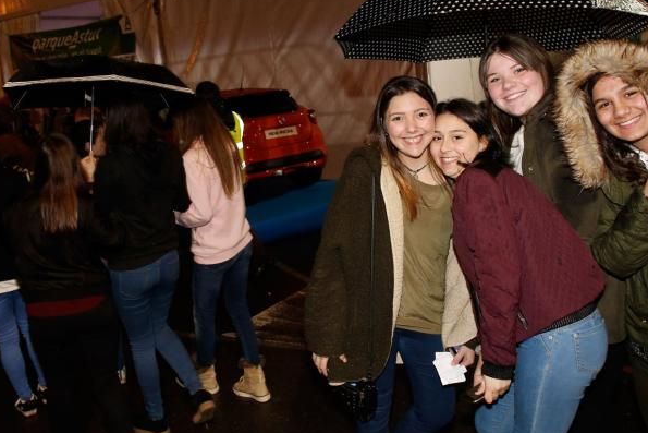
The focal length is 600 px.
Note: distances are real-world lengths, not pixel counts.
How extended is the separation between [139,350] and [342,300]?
67.9 inches

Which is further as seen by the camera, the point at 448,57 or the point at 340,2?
the point at 340,2

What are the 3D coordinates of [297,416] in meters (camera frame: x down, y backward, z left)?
(1.32, -4.07, 0.18)

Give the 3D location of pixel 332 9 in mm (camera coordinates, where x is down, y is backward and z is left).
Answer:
(-3472, -9828, -145)

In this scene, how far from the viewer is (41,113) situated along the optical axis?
10.7 m

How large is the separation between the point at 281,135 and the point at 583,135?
266 inches

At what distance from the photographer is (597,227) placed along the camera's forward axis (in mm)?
2375

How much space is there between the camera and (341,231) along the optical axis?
8.13ft

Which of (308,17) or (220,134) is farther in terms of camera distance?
(308,17)

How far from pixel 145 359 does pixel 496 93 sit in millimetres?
2561

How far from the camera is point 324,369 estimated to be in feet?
8.44

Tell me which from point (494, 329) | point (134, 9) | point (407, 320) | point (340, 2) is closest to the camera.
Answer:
point (494, 329)

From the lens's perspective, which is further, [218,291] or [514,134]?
[218,291]

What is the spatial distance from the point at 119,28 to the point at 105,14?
1.88 feet

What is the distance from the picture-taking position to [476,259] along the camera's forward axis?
7.01ft

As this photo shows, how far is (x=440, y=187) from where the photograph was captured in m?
2.60

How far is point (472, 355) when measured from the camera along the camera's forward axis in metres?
2.69

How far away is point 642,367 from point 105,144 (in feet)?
9.32

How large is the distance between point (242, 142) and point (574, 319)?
6658 mm

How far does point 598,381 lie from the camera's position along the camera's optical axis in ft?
9.10

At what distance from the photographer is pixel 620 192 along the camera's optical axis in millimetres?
2276

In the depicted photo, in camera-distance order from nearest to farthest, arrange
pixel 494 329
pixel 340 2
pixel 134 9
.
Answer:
pixel 494 329
pixel 340 2
pixel 134 9

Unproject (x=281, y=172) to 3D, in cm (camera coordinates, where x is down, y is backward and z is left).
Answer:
(-65, -888, 64)
